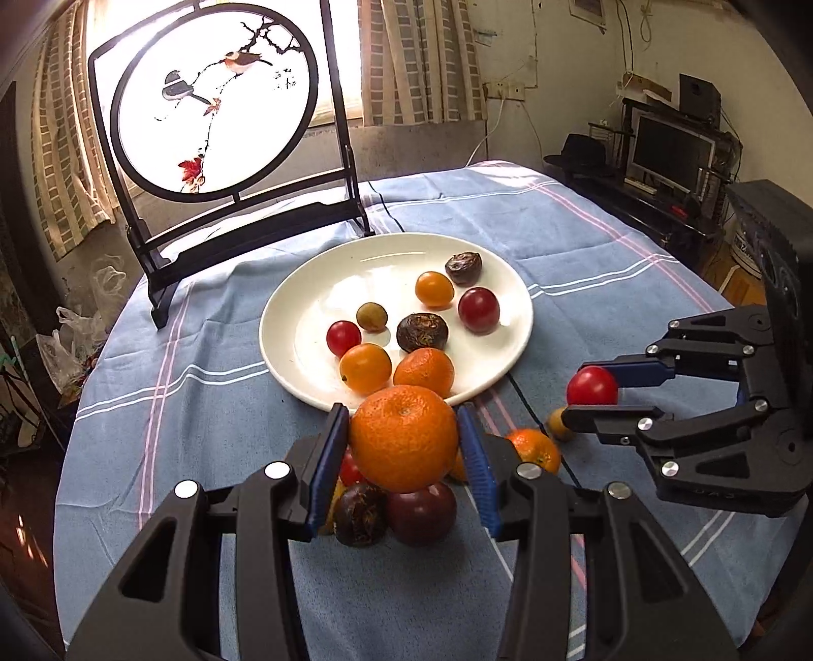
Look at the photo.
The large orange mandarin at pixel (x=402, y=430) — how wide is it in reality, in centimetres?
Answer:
4.1 cm.
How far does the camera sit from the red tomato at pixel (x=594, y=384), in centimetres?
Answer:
14.0 cm.
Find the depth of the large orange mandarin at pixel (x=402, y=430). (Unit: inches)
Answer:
4.2 in.
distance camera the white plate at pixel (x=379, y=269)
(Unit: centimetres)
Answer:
36.9 cm.
